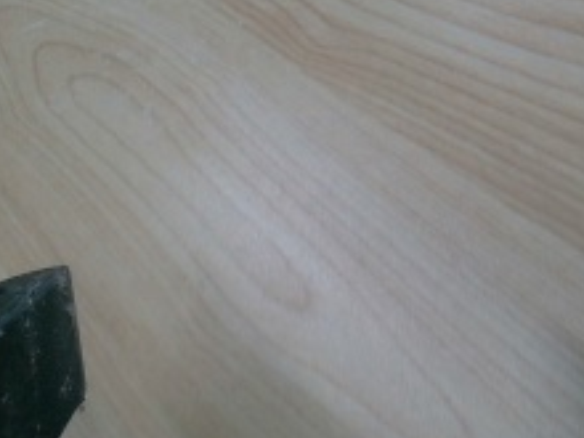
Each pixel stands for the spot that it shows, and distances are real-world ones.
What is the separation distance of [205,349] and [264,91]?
74 mm

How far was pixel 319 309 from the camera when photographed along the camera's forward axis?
11.9 centimetres

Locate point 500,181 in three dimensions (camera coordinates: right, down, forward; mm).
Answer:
(47, -8, 130)

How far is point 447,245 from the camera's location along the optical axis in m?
0.123

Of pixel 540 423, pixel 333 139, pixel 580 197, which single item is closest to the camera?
pixel 540 423

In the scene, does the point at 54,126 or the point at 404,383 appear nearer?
the point at 404,383

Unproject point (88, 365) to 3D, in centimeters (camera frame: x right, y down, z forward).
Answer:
(-4.2, 3.1, 12.1)

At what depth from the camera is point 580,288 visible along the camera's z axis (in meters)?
0.112

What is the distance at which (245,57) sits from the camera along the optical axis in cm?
16.8

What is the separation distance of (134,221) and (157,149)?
22mm

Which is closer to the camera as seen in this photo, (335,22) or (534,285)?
(534,285)

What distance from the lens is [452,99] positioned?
0.480 ft

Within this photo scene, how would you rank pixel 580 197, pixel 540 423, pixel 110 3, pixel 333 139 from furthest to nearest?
pixel 110 3
pixel 333 139
pixel 580 197
pixel 540 423

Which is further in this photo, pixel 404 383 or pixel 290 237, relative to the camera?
pixel 290 237

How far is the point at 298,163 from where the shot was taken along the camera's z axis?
0.142 metres

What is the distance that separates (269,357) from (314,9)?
109 millimetres

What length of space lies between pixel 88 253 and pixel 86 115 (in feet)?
0.152

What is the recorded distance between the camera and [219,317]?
12.2 centimetres

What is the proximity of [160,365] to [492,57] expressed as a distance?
0.372 feet

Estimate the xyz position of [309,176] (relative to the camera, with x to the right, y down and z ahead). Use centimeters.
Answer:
(0.4, -1.0, 14.0)

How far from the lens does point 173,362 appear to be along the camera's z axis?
118 millimetres

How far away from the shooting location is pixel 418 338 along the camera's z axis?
0.368ft

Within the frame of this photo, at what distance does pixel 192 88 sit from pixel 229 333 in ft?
0.248
